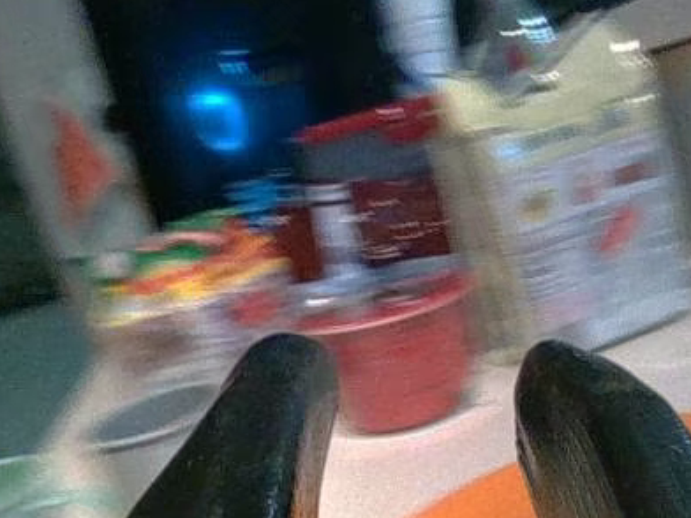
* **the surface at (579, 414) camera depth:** 0.08 m
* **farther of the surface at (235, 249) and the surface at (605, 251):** the surface at (235, 249)
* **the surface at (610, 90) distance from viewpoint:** 0.51 m
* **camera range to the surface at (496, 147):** 0.49 m
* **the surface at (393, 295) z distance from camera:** 0.53 m
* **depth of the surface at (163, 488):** 0.07 m
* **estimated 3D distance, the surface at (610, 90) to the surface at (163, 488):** 0.51 m
